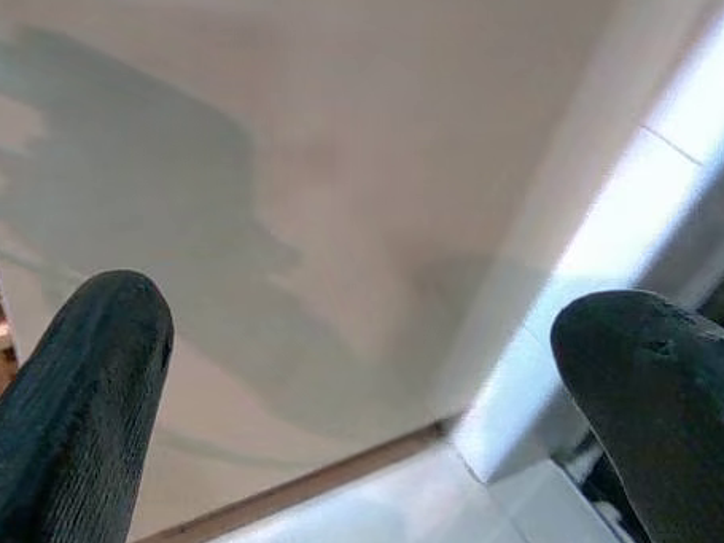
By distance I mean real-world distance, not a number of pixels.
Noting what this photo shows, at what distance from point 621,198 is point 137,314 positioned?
630 millimetres

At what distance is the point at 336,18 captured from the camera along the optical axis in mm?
346

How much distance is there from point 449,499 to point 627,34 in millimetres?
637

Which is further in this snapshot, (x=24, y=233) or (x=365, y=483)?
(x=365, y=483)

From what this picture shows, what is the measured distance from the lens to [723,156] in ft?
1.84

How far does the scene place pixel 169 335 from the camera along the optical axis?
3.89 inches

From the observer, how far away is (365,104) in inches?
15.81

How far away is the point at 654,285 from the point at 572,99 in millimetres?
246

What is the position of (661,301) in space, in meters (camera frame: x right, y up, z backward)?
(0.040, -0.004, -0.089)

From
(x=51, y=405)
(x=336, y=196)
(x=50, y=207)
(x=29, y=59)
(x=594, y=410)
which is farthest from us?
(x=336, y=196)

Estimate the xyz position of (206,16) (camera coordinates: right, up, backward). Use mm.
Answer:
(-74, 121, -306)

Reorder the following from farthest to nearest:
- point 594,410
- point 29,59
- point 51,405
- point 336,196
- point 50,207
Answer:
point 336,196 > point 50,207 > point 29,59 > point 594,410 > point 51,405

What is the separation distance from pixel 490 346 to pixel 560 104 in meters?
0.34

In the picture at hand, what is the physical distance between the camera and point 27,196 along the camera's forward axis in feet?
1.08

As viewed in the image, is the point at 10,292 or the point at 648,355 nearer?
the point at 648,355

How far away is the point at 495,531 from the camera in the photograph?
34.30 inches

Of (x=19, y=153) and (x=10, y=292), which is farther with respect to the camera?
(x=10, y=292)

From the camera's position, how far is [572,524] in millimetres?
896

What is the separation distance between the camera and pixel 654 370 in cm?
7.9

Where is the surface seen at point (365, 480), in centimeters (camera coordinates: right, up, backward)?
(0.4, -28.7, -88.4)

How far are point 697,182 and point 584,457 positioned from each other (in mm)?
499

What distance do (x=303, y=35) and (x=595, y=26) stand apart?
0.23 metres

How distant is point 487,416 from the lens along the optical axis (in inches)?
35.04
